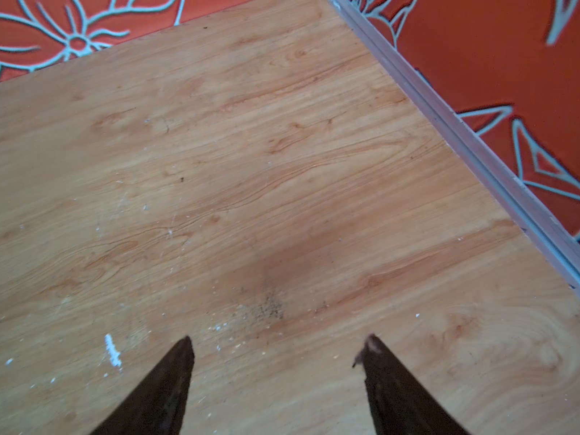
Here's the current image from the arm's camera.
(1) What's the depth of the point at (261, 160) in this frame? I need it in millimeters.
Solution: Relative to the camera, the point at (261, 160) sits at a depth of 272 mm.
(2) If I'm looking through this camera, how far away is the point at (230, 226)? I need it in millimeters.
Solution: The distance between the lens and the point at (230, 226) is 243 mm.
(3) I need to know: is the point at (281, 53) over 200 mm from the camera? Answer yes or no.
Solution: yes
(4) What depth does the camera see the point at (35, 148) at? I need it in millimeters.
Solution: From the viewpoint of this photo, the point at (35, 148) is 291 mm away.
(5) Please tell me the depth of the point at (68, 92) as seen from the camera. I need it in millimeters.
Solution: Along the camera's viewing axis, the point at (68, 92) is 328 mm out.
(6) Please report the distance between the lens and the point at (131, 408). I need it in millimeters.
Solution: The depth of the point at (131, 408) is 62 mm.
(7) what depth is the point at (515, 365) at
I need it in millimeters.
Solution: Seen from the camera, the point at (515, 365) lies at a depth of 194 mm.
